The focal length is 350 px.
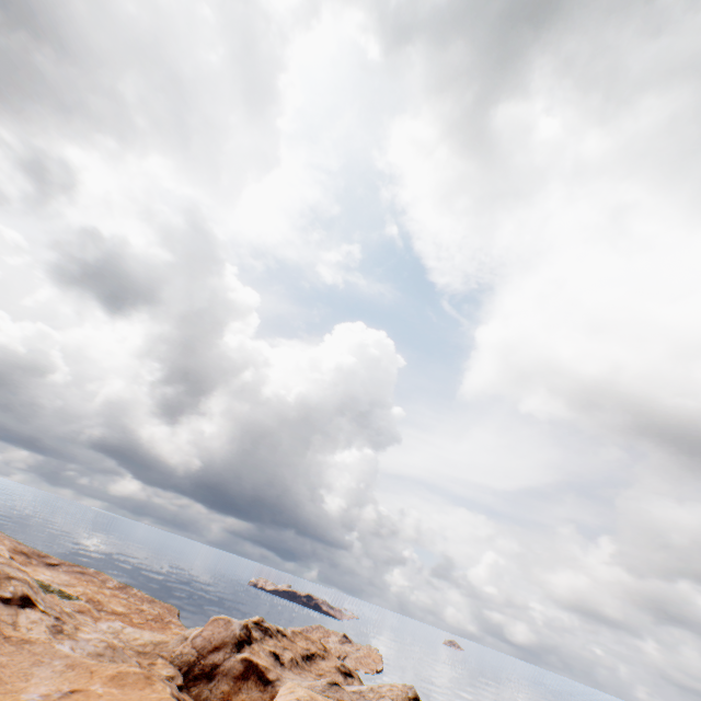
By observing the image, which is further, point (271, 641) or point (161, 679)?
point (271, 641)

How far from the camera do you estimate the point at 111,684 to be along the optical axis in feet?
69.9

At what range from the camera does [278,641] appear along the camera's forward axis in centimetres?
4269

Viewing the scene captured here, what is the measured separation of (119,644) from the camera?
34.7 meters

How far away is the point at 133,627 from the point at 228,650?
14528 millimetres

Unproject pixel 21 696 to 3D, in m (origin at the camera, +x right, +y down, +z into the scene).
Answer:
(-16.93, 17.78, 18.03)

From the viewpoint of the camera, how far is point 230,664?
32969mm

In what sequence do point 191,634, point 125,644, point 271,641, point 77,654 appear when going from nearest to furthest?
point 77,654
point 125,644
point 191,634
point 271,641

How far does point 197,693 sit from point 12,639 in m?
17.0

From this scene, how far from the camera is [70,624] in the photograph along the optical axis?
1100 inches

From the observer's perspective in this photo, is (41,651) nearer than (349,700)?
Yes

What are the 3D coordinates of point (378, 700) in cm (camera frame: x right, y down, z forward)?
(254, 3176, 3181)

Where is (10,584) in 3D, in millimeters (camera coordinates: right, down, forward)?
(-25804, 17743, 26594)

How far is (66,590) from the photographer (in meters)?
40.6

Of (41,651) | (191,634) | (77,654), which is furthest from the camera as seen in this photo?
(191,634)

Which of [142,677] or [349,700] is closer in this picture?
[142,677]

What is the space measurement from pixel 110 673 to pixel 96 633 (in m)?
10.8

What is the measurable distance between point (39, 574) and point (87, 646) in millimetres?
22393

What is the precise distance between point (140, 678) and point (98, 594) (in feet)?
91.3

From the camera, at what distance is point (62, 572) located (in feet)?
146

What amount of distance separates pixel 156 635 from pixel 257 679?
1666cm

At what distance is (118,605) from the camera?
43062 mm

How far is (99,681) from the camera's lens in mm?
21000
